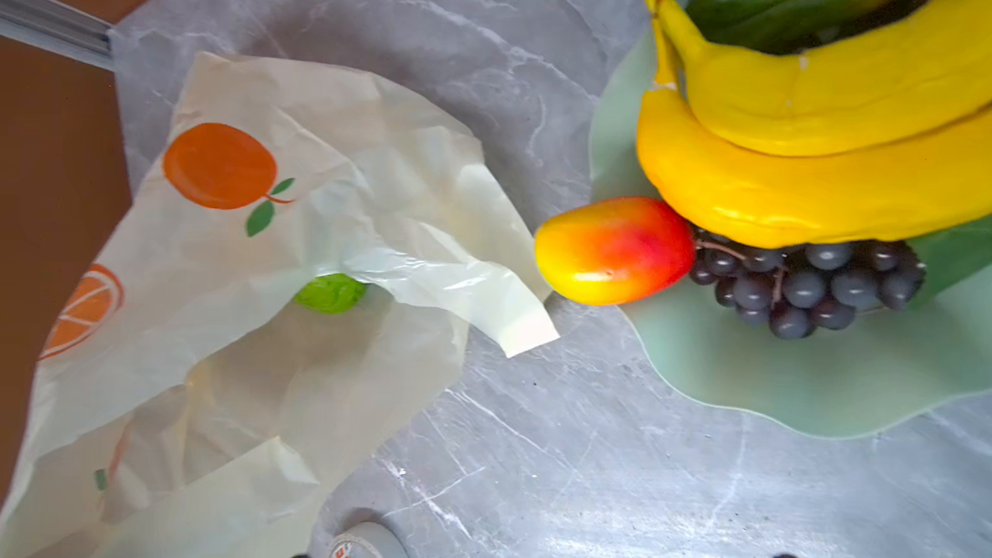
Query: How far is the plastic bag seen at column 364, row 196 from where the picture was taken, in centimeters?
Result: 27.6 cm.
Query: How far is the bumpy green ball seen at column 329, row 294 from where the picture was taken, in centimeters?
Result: 37.5 cm.
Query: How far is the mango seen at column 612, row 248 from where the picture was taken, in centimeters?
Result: 21.1 cm.
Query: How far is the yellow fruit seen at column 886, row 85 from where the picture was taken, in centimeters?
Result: 14.0 cm.
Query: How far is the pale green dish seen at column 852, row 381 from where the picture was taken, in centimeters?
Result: 21.8 cm.
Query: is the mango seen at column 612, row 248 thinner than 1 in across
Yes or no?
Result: No.
